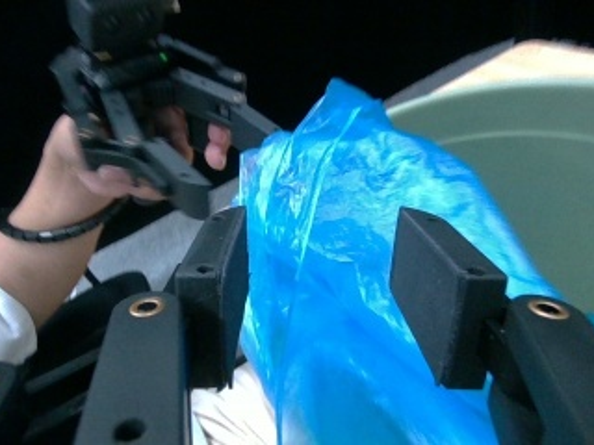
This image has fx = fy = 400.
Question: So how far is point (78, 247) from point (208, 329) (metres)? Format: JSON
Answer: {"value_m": 0.343}

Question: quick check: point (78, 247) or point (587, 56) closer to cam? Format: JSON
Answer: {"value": "point (78, 247)"}

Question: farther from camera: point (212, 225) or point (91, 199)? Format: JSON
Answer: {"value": "point (91, 199)"}

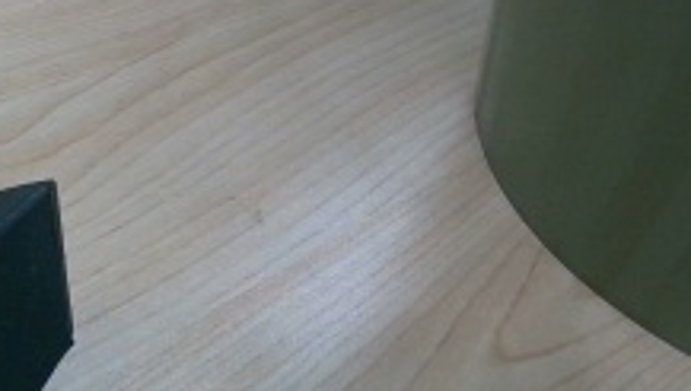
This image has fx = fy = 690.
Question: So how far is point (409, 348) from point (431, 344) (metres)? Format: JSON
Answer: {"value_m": 0.005}

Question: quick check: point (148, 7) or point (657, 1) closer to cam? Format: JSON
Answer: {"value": "point (657, 1)"}

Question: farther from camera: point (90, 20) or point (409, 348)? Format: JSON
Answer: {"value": "point (90, 20)"}

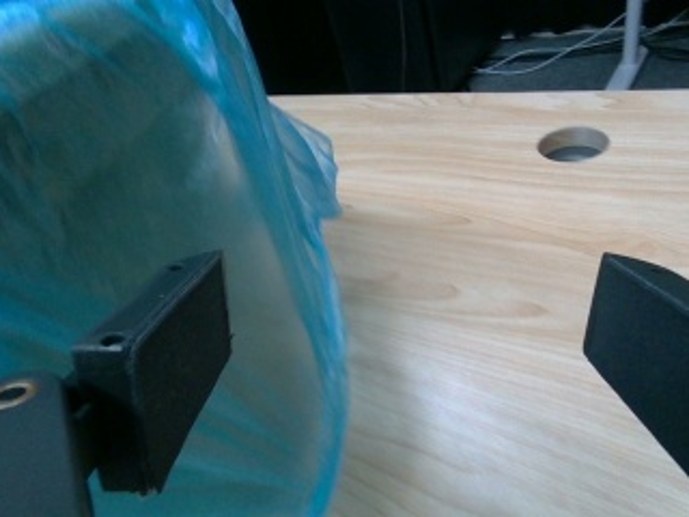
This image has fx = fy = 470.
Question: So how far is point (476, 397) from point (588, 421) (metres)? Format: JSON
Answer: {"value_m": 0.049}

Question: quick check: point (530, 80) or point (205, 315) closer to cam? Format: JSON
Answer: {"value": "point (205, 315)"}

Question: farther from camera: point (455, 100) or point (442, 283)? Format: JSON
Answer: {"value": "point (455, 100)"}

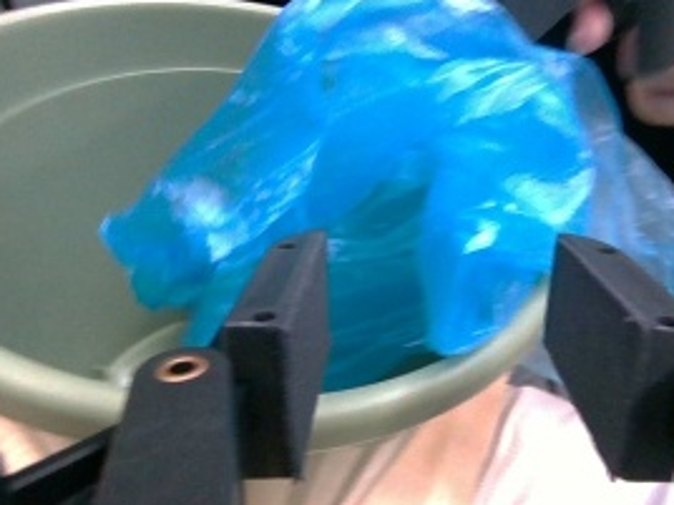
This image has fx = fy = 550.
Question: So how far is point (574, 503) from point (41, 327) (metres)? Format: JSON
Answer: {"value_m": 0.307}

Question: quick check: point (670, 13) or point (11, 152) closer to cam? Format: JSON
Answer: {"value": "point (670, 13)"}

